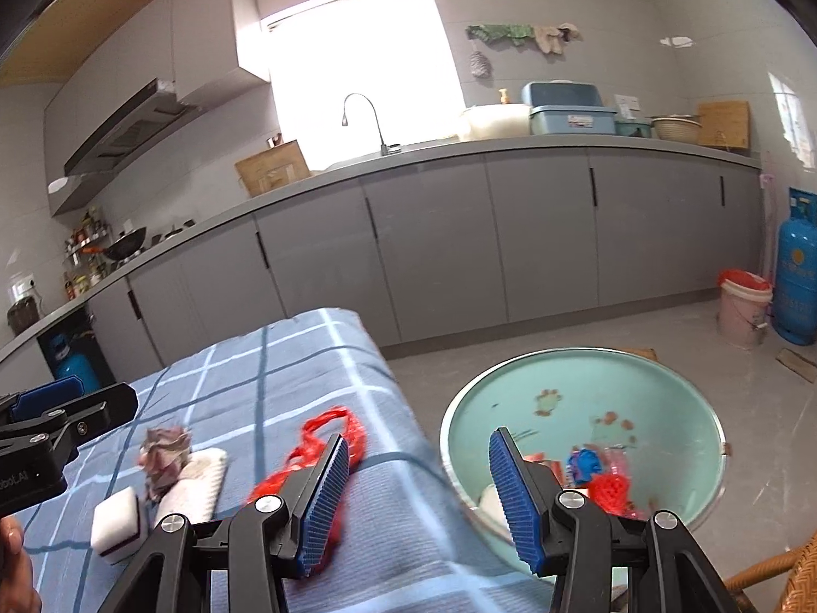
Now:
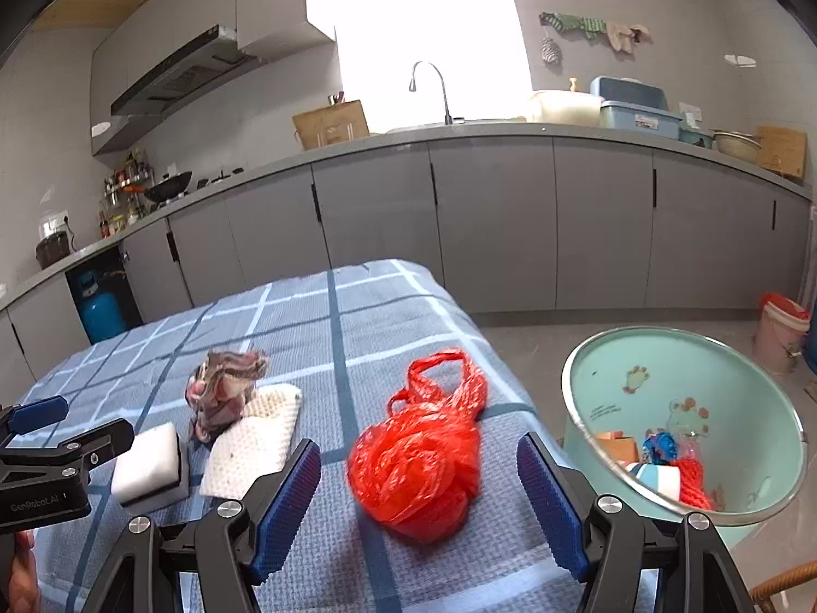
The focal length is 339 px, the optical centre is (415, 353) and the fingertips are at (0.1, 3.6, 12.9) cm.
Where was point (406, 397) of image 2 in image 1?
[301, 454]
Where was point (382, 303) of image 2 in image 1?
[301, 360]
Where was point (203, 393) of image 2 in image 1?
[145, 464]
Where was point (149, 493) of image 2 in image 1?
[119, 544]
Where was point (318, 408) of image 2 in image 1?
[240, 466]
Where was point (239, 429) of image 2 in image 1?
[176, 490]
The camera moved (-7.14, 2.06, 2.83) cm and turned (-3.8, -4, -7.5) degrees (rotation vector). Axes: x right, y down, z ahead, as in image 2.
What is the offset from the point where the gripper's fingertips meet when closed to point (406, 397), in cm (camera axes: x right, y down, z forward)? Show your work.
Match in image 1: (301, 454)
Lens distortion: too large to triangulate
Depth ≈ 21.4 cm
Right of the camera = (x - centre x) * depth / focal length = (406 - 415) * 21.4 / 339 = -0.6 cm
Down from the camera = (y - centre y) * depth / focal length = (397 - 353) * 21.4 / 339 = 2.8 cm
Offset = (right, down, depth) - fingertips = (-0.6, 2.8, 21.4) - (0.1, 3.6, 12.9) = (-0.7, -0.8, 8.5) cm
Between the fingers? no
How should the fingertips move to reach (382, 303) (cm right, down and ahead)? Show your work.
Match in image 1: (301, 360)
Lens distortion: too large to triangulate
Depth ≈ 37.6 cm
Right of the camera = (x - centre x) * depth / focal length = (382 - 415) * 37.6 / 339 = -3.7 cm
Down from the camera = (y - centre y) * depth / focal length = (303 - 353) * 37.6 / 339 = -5.5 cm
Offset = (right, down, depth) - fingertips = (-3.7, -5.5, 37.6) - (0.1, 3.6, 12.9) = (-3.8, -9.1, 24.7) cm
Between the fingers? no
